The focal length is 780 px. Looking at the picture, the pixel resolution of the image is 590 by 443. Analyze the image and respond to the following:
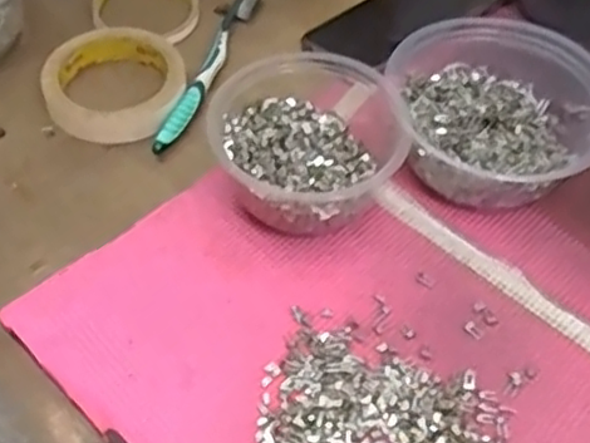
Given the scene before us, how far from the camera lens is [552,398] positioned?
16.48 inches

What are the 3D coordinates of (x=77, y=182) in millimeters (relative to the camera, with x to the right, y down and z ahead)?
(-143, -26, 508)

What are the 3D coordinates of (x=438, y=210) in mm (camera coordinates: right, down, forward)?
(89, -7, 494)

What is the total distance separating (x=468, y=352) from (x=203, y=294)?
0.151m

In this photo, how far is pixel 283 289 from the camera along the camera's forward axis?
45.1 centimetres

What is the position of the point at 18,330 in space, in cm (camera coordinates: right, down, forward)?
(-15.3, 6.0, 42.1)

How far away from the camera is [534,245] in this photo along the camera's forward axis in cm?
48.1

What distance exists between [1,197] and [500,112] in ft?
1.073

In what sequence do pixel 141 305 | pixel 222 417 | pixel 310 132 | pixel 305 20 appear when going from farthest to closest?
pixel 305 20 > pixel 310 132 > pixel 141 305 > pixel 222 417

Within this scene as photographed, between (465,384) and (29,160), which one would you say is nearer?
(465,384)

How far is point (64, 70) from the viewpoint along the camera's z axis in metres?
0.557

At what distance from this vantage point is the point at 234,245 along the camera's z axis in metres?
0.472

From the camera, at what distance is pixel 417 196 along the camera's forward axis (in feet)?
1.637

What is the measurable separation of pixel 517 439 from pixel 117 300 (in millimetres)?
228

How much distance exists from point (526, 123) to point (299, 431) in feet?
0.849

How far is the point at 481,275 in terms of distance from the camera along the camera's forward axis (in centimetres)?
46.5

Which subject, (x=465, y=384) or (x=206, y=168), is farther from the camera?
(x=206, y=168)

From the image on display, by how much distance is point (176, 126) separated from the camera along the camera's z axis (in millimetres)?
530

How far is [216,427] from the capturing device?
0.394 metres

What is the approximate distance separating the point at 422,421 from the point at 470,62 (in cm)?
25.8

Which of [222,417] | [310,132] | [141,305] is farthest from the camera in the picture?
[310,132]

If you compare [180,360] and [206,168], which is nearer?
[180,360]

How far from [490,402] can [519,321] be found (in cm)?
5.7
